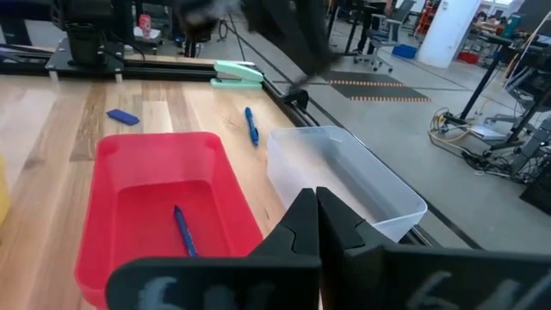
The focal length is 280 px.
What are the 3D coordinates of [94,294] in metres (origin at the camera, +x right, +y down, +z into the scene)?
(-0.113, 0.083, 0.168)

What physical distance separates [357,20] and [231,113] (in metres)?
4.716

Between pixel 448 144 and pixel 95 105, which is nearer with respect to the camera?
pixel 95 105

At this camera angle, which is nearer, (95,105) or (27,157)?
(27,157)

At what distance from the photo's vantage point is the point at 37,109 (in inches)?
16.50

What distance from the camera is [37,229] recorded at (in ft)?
0.849

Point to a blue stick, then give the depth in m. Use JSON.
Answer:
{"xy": [183, 232], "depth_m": 0.283}

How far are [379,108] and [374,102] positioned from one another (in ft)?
0.544

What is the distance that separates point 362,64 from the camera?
4695mm

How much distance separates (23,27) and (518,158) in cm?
401.3

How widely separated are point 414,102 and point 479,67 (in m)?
3.398

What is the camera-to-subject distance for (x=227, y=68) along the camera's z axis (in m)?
0.625

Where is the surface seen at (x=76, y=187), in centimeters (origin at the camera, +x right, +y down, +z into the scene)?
(-22.8, 3.3, 30.9)

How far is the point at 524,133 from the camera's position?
9.138ft

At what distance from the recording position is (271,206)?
0.348 metres

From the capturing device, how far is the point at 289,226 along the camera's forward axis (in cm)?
7.4

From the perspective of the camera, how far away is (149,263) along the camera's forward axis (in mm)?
35

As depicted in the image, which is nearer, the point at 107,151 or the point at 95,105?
the point at 107,151
